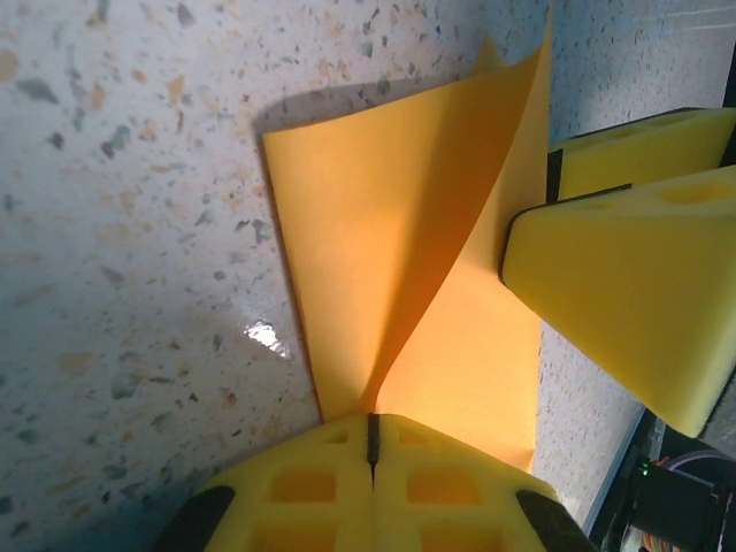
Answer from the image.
Let me know the depth of pixel [395, 395]. Give it in metres.
Roughly 0.095 m from the viewpoint.

Identify whichever of the paper seen at [381, 230] and pixel [705, 523] lies farther from the camera.
Pixel [705, 523].

Okay, pixel [672, 324] versus pixel [427, 252]: which one's closer to the camera?
Pixel [672, 324] is closer.

From where the camera stands, is pixel [159, 422] or pixel [668, 87] closer?
Pixel [159, 422] is closest.

Tell me the distance from the viewpoint to pixel [329, 458]. Give it in metres.
Looks like 0.071 m.

distance pixel [705, 523] and the paper seen at [381, 230]
Give it in metres.
Somewhere around 0.471 m.

Distance from pixel [672, 324] to pixel [329, 458] in metres?
Looks like 0.055 m.

